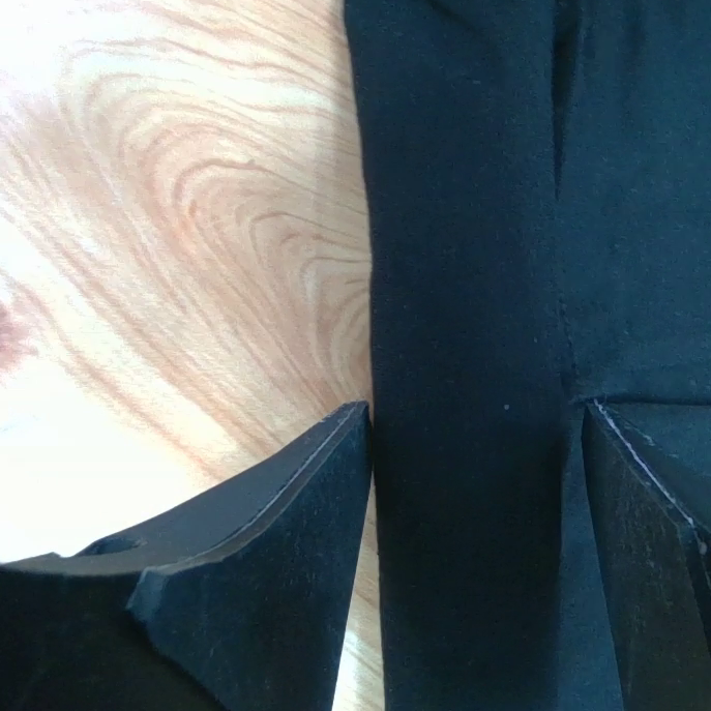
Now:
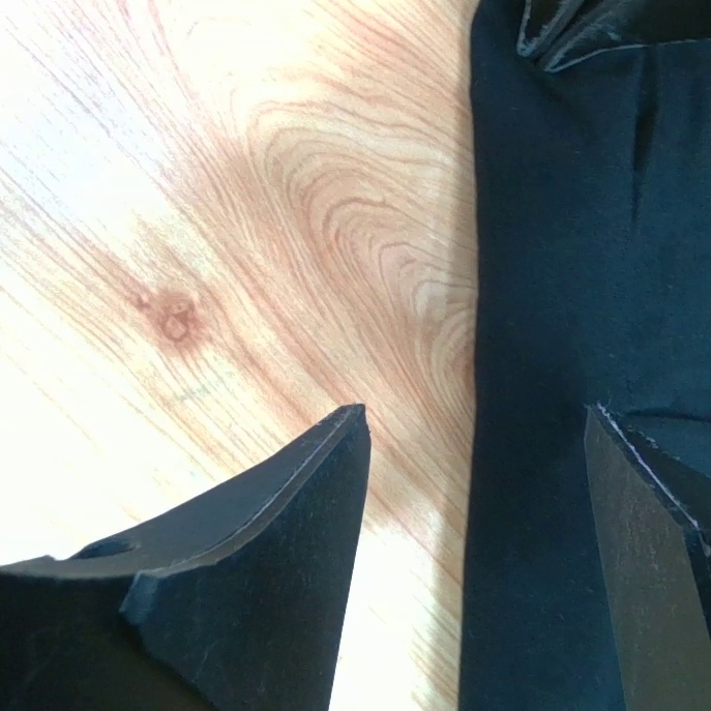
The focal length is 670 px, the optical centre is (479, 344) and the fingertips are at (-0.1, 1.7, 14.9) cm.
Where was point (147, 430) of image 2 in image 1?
out of view
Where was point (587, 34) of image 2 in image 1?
out of view
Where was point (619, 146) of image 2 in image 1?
[531, 72]
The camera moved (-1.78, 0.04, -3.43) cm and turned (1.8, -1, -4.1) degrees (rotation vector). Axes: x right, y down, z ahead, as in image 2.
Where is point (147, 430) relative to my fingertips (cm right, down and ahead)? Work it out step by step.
In image 1: out of view, so can't triangulate
Depth ≈ 15.9 cm
Right of the camera = (x - centre x) * depth / focal length = (147 - 479) * 15.9 / 670 = -7.9 cm
Down from the camera = (y - centre y) * depth / focal length = (430 - 344) * 15.9 / 670 = 2.0 cm
Offset = (right, down, depth) - fingertips = (-7.9, 2.0, 15.9) - (-0.1, 1.7, 14.9) = (-7.8, 0.3, 1.0) cm
Between the fingers? no
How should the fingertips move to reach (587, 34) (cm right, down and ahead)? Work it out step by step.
In image 1: out of view, so can't triangulate
Depth ≈ 15.2 cm
Right of the camera = (x - centre x) * depth / focal length = (587 - 479) * 15.2 / 670 = 2.5 cm
Down from the camera = (y - centre y) * depth / focal length = (34 - 344) * 15.2 / 670 = -7.0 cm
Offset = (right, down, depth) - fingertips = (2.5, -7.0, 15.2) - (-0.1, 1.7, 14.9) = (2.6, -8.7, 0.3) cm
Between the fingers? no
